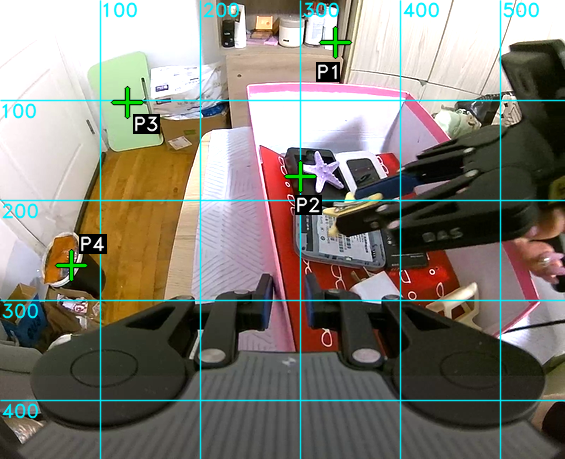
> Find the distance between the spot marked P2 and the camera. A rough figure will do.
284 millimeters.
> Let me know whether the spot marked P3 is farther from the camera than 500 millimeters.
Yes.
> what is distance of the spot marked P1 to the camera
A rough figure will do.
853 millimeters.
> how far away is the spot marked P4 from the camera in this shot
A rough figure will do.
694 millimeters.
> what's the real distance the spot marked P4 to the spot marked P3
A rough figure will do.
855 millimeters.
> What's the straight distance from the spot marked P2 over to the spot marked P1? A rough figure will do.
873 millimeters.
